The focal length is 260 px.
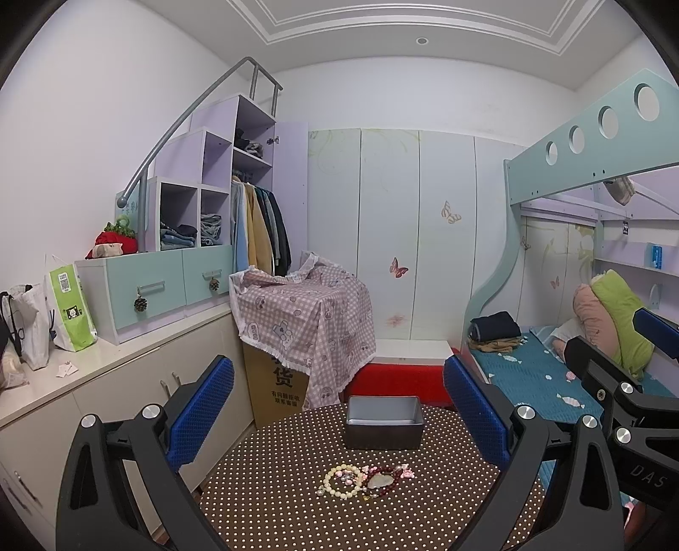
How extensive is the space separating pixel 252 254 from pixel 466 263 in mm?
1334

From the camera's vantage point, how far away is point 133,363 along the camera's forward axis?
607mm

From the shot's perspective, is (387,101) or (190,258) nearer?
(190,258)

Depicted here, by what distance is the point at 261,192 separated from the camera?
148.5 cm

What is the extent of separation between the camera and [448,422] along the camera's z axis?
0.478m

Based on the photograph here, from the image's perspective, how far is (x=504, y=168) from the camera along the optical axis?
4.646 feet

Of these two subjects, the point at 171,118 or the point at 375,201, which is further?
the point at 375,201

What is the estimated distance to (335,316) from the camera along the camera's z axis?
1203 mm

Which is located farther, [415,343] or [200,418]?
[415,343]

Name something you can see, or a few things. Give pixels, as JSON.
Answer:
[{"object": "red bracelet", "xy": [384, 481]}, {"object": "gray box", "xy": [384, 424]}, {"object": "dotted counter", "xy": [296, 517]}]

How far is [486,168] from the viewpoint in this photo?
4.804ft

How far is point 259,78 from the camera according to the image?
5.443ft

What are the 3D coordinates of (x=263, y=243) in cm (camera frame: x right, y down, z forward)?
(-43.2, -22.6, 142.0)

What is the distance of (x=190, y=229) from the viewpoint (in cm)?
101.1

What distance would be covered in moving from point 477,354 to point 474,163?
1.250m

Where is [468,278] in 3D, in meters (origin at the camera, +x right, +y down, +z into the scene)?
(0.860, -0.037, 1.622)

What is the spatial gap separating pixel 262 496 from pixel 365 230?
1.609 meters

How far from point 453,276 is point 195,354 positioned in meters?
1.563
